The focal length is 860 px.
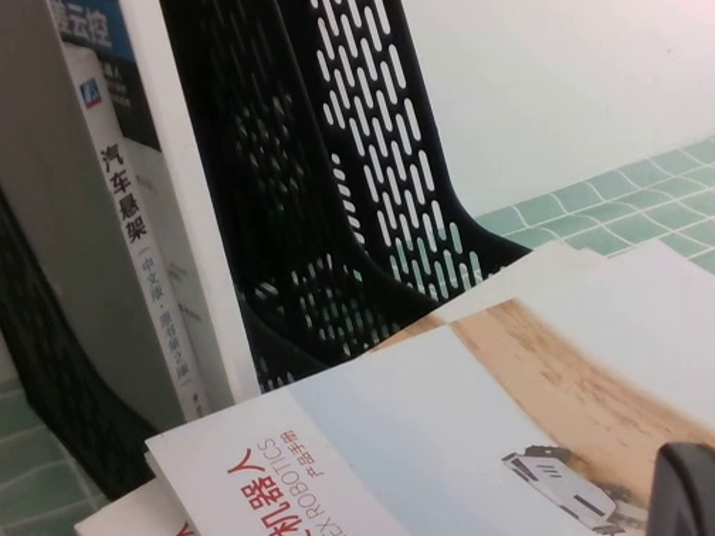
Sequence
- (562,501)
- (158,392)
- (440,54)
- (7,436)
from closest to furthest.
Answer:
(562,501), (158,392), (7,436), (440,54)

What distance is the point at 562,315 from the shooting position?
41.2cm

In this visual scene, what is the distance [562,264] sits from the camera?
0.453m

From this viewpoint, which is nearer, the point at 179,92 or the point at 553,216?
the point at 179,92

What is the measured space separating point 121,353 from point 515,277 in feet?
0.648

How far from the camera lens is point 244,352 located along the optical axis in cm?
34.1

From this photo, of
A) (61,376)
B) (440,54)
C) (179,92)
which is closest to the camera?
(179,92)

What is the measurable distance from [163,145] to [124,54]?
3.0 centimetres

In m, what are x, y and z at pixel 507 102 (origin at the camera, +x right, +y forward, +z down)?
(0.135, 0.778, -0.149)

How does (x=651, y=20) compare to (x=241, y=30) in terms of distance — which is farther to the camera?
(x=651, y=20)

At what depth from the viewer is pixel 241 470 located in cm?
31.4

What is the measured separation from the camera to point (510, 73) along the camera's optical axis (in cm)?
76.3

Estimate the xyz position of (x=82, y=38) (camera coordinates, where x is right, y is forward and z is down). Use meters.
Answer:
(-0.086, 0.277, -0.072)

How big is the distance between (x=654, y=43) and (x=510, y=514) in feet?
2.222

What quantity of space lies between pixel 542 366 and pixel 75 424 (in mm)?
278

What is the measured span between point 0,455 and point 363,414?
0.304 meters

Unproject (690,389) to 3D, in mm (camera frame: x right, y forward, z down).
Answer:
(144, 371, 53)

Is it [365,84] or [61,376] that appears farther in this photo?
[365,84]

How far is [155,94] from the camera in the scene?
267mm

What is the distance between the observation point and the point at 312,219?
0.548m

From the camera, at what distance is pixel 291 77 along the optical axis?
0.502 metres

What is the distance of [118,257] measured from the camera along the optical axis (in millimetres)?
321

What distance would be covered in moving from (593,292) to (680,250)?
14.68 inches
